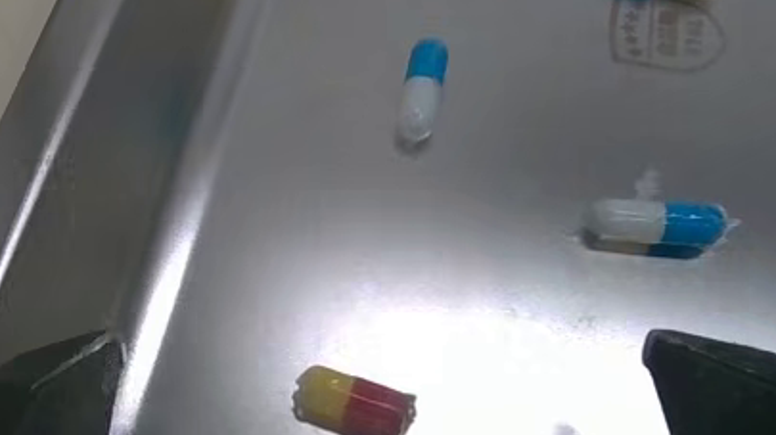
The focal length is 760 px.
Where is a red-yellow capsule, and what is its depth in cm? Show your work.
Location: (357, 407)
Opposite edges: (296, 389), (409, 426)
Apparent size = √((409 − 296)² + (426 − 389)²) = 119 px
True size ≈ 1.9 cm
Depth = focal length × true size / apparent size = 760 × 1.9 / 119 = 12.1 cm
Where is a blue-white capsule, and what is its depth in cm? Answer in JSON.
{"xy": [420, 87], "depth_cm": 14.6}
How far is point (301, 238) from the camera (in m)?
0.140
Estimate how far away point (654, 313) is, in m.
0.130
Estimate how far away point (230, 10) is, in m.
0.160
